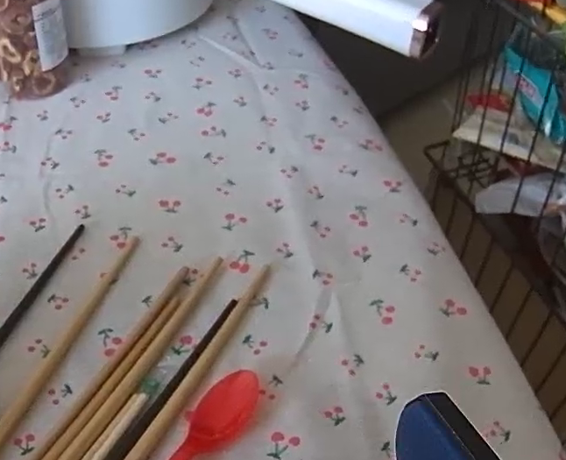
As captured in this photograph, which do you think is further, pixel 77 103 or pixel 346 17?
pixel 77 103

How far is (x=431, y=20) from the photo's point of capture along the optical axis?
1.341ft

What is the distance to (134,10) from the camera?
498mm

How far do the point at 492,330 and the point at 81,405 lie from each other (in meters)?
0.229

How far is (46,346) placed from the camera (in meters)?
0.325

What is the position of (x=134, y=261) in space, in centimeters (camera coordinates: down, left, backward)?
(1.9, 8.7, -37.6)

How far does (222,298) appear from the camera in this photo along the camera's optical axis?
363mm

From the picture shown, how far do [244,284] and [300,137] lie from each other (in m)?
0.146

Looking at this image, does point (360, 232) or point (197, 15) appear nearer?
point (360, 232)

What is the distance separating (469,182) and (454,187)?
16 mm

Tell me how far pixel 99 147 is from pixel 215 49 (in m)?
0.160

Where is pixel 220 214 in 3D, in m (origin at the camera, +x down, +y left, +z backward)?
(-0.010, 0.040, -0.411)

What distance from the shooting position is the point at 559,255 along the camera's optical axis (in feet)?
1.696

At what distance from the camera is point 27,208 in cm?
39.7

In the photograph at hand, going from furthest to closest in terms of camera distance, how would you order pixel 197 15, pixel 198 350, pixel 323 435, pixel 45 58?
1. pixel 197 15
2. pixel 45 58
3. pixel 198 350
4. pixel 323 435

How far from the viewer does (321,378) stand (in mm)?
330

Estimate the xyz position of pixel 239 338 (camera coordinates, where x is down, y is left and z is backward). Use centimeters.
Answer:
(5.8, 2.2, -34.5)

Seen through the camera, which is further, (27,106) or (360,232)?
(27,106)

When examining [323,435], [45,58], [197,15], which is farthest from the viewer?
[197,15]

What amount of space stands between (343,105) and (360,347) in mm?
226

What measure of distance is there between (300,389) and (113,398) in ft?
0.308

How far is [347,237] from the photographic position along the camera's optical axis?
1.328 feet

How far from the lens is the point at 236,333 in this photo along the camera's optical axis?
34.7 cm
